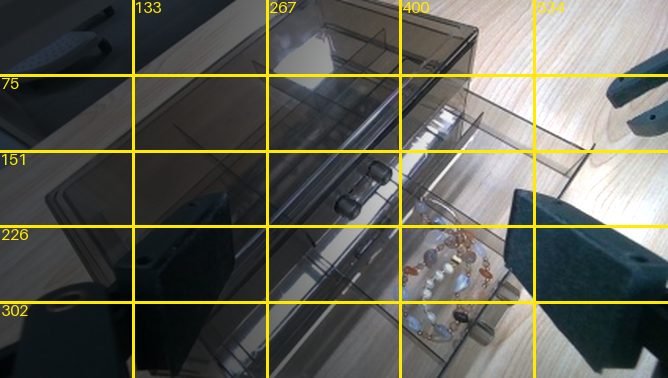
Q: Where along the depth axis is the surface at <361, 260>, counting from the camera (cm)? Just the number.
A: 23.5
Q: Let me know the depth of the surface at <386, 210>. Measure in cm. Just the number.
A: 22.8
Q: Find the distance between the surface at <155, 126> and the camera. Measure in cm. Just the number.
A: 21.3
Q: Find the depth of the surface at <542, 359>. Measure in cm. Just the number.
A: 19.5
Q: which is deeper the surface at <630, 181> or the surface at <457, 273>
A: surface at <630, 181>
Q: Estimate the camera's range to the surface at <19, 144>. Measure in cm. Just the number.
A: 112.0
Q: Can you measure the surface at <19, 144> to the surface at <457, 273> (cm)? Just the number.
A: 145.9
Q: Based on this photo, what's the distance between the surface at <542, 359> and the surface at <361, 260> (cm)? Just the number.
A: 12.0
